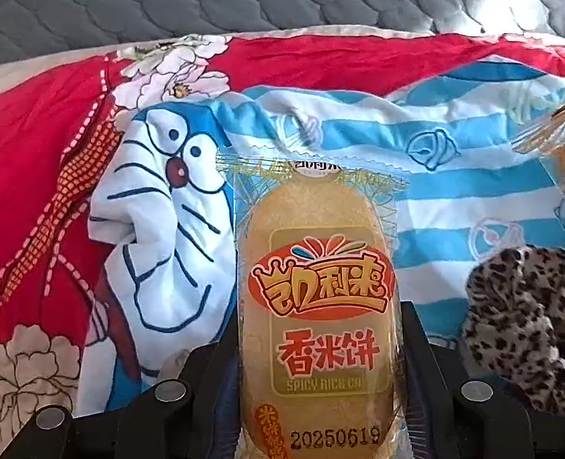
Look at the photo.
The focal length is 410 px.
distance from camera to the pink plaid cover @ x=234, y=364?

I don't see a pink plaid cover.

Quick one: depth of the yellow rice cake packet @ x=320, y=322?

9.2 cm.

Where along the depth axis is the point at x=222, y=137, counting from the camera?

23.8 cm.

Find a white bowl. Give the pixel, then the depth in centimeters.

This photo doesn't show any white bowl.

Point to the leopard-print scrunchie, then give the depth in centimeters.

x=543, y=335, 15.2 cm

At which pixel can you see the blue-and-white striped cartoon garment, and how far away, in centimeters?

x=469, y=174, 24.0 cm

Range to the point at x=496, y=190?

23.4 cm.

